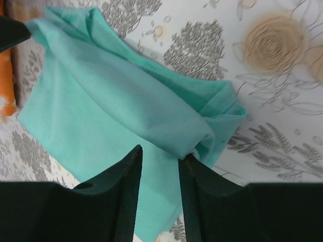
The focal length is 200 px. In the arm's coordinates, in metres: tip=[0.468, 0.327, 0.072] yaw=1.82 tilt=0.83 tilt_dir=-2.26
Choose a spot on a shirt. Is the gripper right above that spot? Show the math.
Shirt: at (101, 100)
Spot straight below the gripper: (190, 132)
Error right in the picture ≈ -0.057 m
Error up in the picture ≈ 0.033 m
Picture right, in the arm's axes = (cos(yaw), sin(yaw)) = (cos(1.82), sin(1.82)) = (-0.247, 0.969)
Picture up, in the arm's axes = (-sin(yaw), cos(yaw)) = (-0.969, -0.247)
Move = error right × picture right + error up × picture up = -0.057 × (-0.247, 0.969) + 0.033 × (-0.969, -0.247) = (-0.018, -0.063) m
Target = tip + move = (0.468, 0.327) + (-0.018, -0.063) = (0.450, 0.264) m
Length of the move = √((-0.018)² + (-0.063)²) = 0.066 m
Lined up (within 0.02 m)? 0.066 ≥ 0.02, so no
